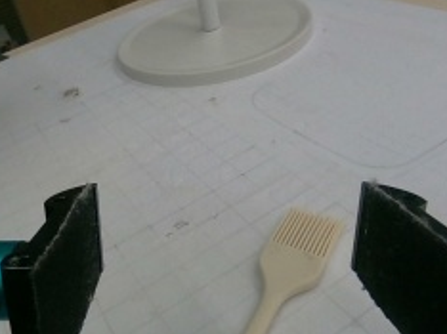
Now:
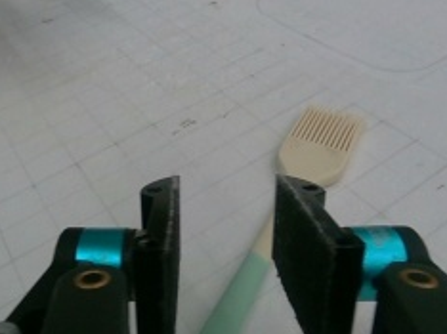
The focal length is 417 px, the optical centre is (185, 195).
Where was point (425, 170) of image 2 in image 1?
hidden
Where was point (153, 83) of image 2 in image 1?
[153, 183]
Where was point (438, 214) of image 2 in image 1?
hidden
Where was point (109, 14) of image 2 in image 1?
[119, 113]
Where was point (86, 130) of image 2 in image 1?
hidden
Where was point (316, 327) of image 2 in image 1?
on the gripper
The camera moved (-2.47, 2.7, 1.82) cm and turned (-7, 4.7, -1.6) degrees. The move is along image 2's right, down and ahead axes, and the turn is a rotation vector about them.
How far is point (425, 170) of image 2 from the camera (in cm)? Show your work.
Match in image 1: hidden, so can't triangulate
Depth by eye ≈ 18.9 cm
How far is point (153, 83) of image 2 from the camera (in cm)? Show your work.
Match in image 1: (153, 183)
Lens distortion: small
Corrected for the turn = (153, 183) rotated by (7, -4.7, 1.6) degrees = (119, 130)
Shift in y = 130 - 83 = 47 px
Pixels from centre = 130 - 195 = -65 px
Depth = (focal length × move down - pixels from centre × move ahead) / shift = (417 × 2.7 - (-65) × 1.82) / 47 = (1125.9 - (-118.3)) / 47 = 1244.2 / 47 = 26.5 cm
